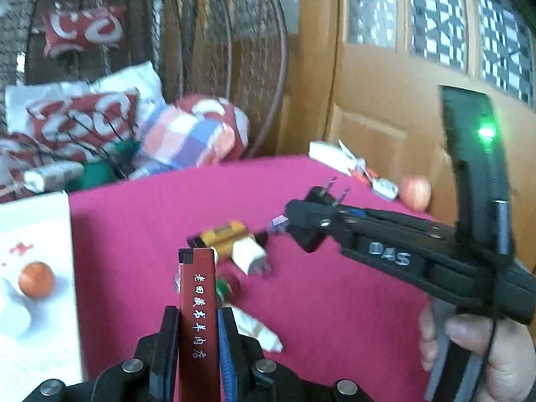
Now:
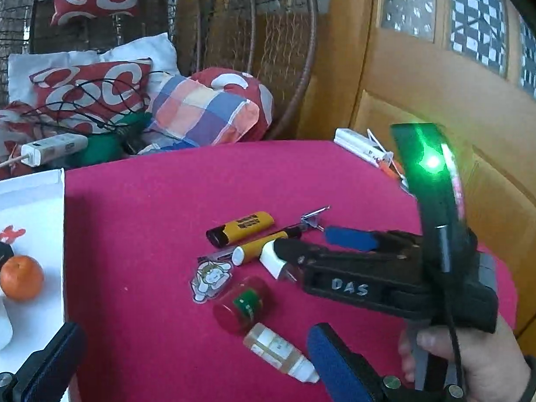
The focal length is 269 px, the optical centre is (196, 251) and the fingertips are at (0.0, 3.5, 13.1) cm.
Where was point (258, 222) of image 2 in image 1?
[231, 230]
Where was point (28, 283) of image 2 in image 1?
[43, 283]
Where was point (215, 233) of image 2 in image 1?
[195, 240]
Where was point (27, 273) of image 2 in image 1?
[42, 276]
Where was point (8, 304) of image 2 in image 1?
[26, 301]
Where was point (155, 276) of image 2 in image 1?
[147, 275]
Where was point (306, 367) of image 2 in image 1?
[269, 338]
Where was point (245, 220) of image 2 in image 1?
[220, 228]
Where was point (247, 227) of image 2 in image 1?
[221, 234]
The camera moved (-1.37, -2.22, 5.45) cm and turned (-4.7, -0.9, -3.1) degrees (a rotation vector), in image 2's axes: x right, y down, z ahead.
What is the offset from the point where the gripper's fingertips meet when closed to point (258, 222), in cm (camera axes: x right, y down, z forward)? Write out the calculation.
In image 1: (231, 230)
Lens distortion: small
Corrected for the turn = (231, 230) rotated by (4.7, 0.9, 3.1) degrees = (237, 210)
Disparity in x = 237 - 258 = -21 px
Pixels from centre = 237 - 196 = 41 px
Depth = (focal length · move right - pixels from centre · move ahead) / disparity = (269 · (-1.37) - 41 · 5.45) / (-21) = (-368.53 - 223.45) / (-21) = -591.98 / (-21) = 28.2 cm
Right of the camera ≈ 6.7 cm
Down from the camera ≈ -3.1 cm
Offset = (right, down, depth) - fingertips = (6.7, -3.1, 28.2) - (0.0, 3.5, 13.1) = (6.7, -6.6, 15.1) cm
Between the fingers? no
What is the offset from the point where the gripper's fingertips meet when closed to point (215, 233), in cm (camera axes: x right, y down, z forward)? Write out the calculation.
In image 1: (195, 240)
Lens distortion: small
Corrected for the turn = (195, 240) rotated by (4.7, 0.9, 3.1) degrees = (200, 218)
Disparity in x = 200 - 215 = -15 px
Pixels from centre = 200 - 196 = 4 px
Depth = (focal length · move right - pixels from centre · move ahead) / disparity = (269 · (-1.37) - 4 · 5.45) / (-15) = (-368.53 - 21.8) / (-15) = -390.33 / (-15) = 26.0 cm
Right of the camera = (x - centre x) · depth / focal length = (215 - 196) · 26.0 / 269 = 1.8 cm
Down from the camera = (y - centre y) · depth / focal length = (233 - 251) · 26.0 / 269 = -1.7 cm
Offset = (right, down, depth) - fingertips = (1.8, -1.7, 26.0) - (0.0, 3.5, 13.1) = (1.8, -5.2, 12.9) cm
Between the fingers? no
